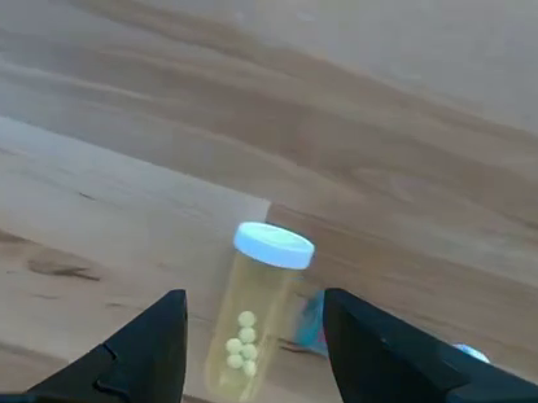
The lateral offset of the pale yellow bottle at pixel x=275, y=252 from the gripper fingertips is 0.8 cm right.
